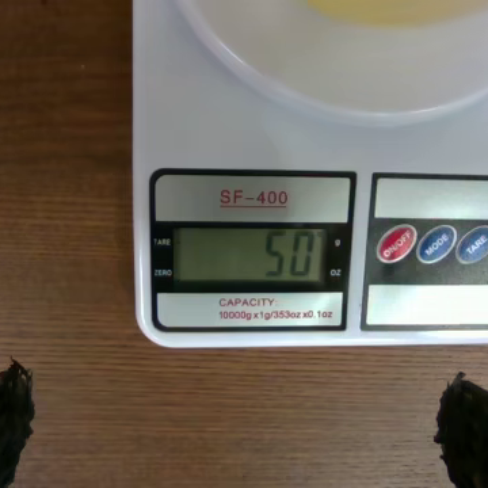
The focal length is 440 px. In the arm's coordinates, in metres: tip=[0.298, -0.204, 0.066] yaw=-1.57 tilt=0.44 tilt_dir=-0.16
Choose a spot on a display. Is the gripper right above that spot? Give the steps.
Display: at (220, 255)
Where the gripper would land: (228, 335)
Error right in the image ≈ -0.003 m
Error up in the image ≈ 0.029 m
Image right, in the arm's axes = (cos(yaw), sin(yaw)) = (cos(-1.57), sin(-1.57)) = (0.001, -1.000)
Image up, in the arm's axes = (-sin(yaw), cos(yaw)) = (1.000, 0.001)
Move = error right × image right + error up × image up = -0.003 × (0.001, -1.000) + 0.029 × (1.000, 0.001) = (0.029, 0.003) m
New position = tip + move = (0.298, -0.204) + (0.029, 0.003) = (0.327, -0.201) m
Length of the move = √(0.029² + 0.003²) = 0.029 m
Lined up (within 0.02 m)? 0.029 ≥ 0.02, so no
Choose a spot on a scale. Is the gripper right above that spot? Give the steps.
Scale: at (355, 144)
Where the gripper would land: (228, 335)
Error right in the image ≈ 0.042 m
Error up in the image ≈ 0.066 m
Image right, in the arm's axes = (cos(yaw), sin(yaw)) = (cos(-1.57), sin(-1.57)) = (0.001, -1.000)
Image up, in the arm's axes = (-sin(yaw), cos(yaw)) = (1.000, 0.001)
Move = error right × image right + error up × image up = 0.042 × (0.001, -1.000) + 0.066 × (1.000, 0.001) = (0.066, -0.042) m
New position = tip + move = (0.298, -0.204) + (0.066, -0.042) = (0.364, -0.246) m
Length of the move = √(0.066² + (-0.042)²) = 0.078 m
Lined up (within 0.02 m)? 0.078 ≥ 0.02, so no
